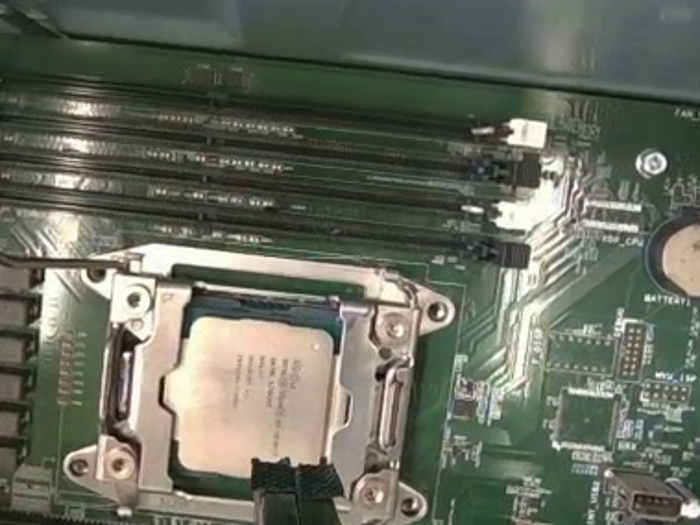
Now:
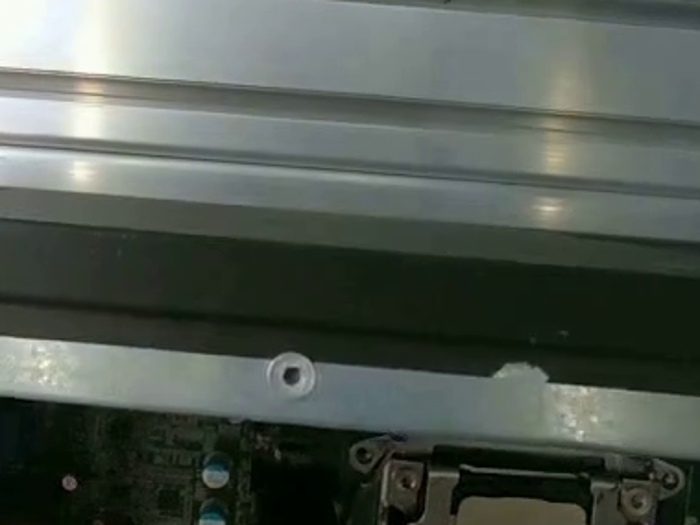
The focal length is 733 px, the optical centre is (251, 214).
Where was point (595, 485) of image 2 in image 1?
[345, 309]
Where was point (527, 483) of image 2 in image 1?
[270, 306]
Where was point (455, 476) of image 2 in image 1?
[187, 293]
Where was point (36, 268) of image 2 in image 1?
moved
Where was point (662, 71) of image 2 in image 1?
out of view
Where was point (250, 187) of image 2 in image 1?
out of view
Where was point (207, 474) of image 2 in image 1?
out of view
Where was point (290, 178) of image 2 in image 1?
out of view
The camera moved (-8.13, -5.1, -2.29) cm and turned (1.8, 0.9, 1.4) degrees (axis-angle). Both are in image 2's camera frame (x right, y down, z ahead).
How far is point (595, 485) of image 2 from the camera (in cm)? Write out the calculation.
Same point in image 1: (345, 309)
Lens distortion: small
Corrected for the turn = (345, 309) rotated by (-1.8, -0.9, -1.4) degrees = (336, 330)
Parallax in x = 336 - 595 = -259 px
Pixels from centre = 336 - 251 = 85 px
Depth = (focal length * move right - pixels from centre * move ahead) / parallax = (733 * (-8.13) - 85 * (-2.29)) / (-259) = (-5959.29 - (-194.65)) / (-259) = -5764.64 / (-259) = 22.3 cm
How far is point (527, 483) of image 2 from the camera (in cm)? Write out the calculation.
Same point in image 1: (270, 306)
Lens distortion: small
Corrected for the turn = (270, 306) rotated by (-1.8, -0.9, -1.4) degrees = (261, 329)
Parallax in x = 261 - 527 = -266 px
Pixels from centre = 261 - 251 = 10 px
Depth = (focal length * move right - pixels from centre * move ahead) / parallax = (733 * (-8.13) - 10 * (-2.29)) / (-266) = (-5959.29 - (-22.9)) / (-266) = -5936.39 / (-266) = 22.3 cm
